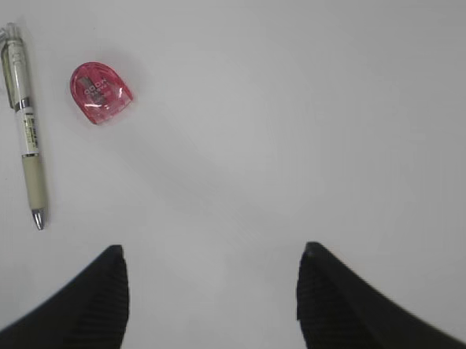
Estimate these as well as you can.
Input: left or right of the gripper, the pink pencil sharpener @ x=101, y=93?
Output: Left.
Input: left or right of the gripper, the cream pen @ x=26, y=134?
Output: Left.
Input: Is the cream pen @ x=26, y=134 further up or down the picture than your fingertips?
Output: In the picture, the cream pen @ x=26, y=134 appears further up.
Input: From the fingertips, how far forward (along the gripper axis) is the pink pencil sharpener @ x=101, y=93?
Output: About 18.4 cm, forward only.
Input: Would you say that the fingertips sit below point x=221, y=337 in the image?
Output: No.
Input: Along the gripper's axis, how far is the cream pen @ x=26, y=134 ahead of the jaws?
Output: 16.8 cm along the approach axis.
